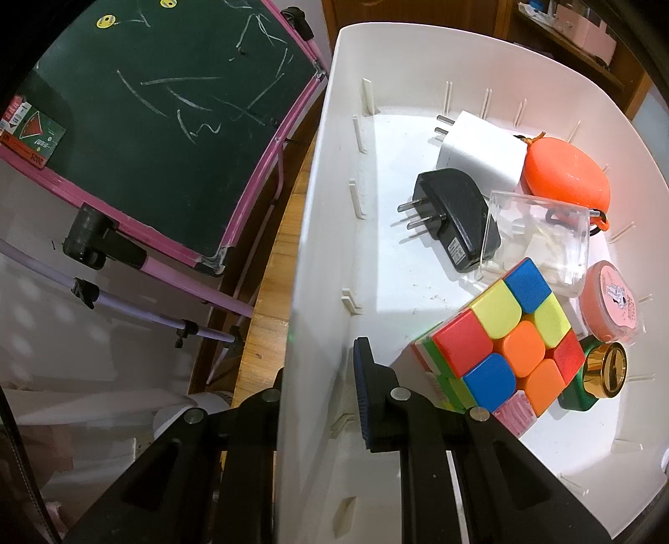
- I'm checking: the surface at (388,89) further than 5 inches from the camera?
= Yes.
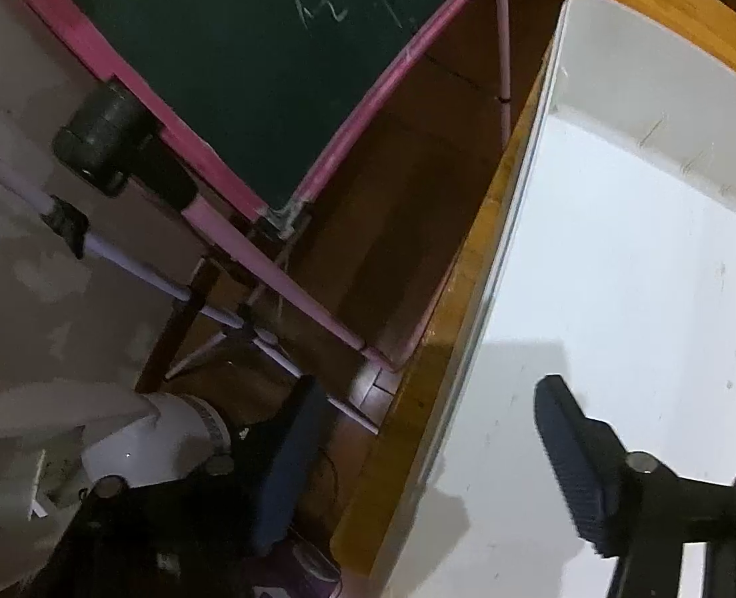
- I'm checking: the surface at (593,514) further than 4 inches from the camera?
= No.
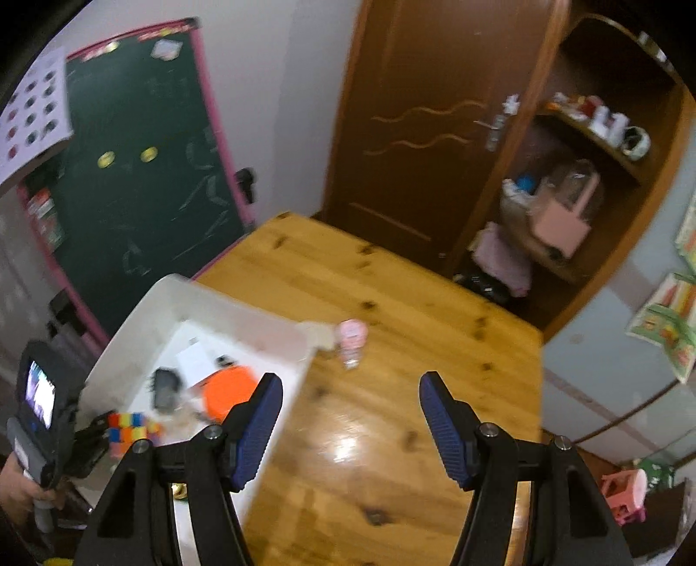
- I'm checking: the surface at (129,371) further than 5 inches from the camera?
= Yes.
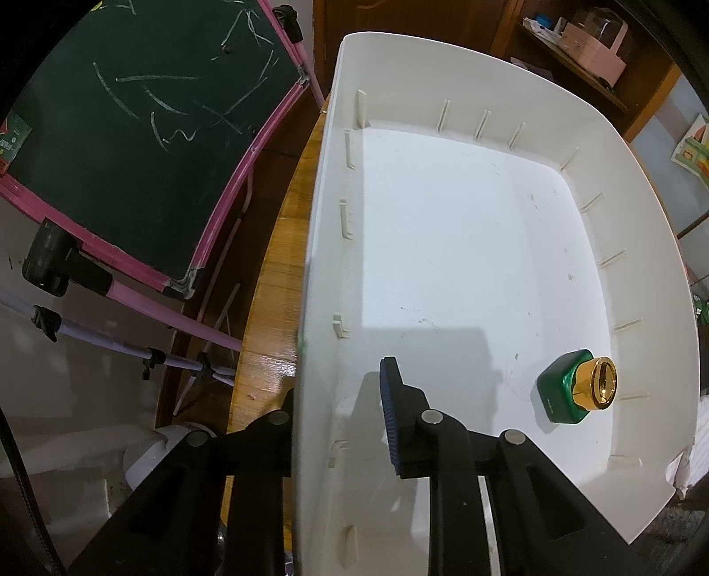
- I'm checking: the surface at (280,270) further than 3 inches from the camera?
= Yes.
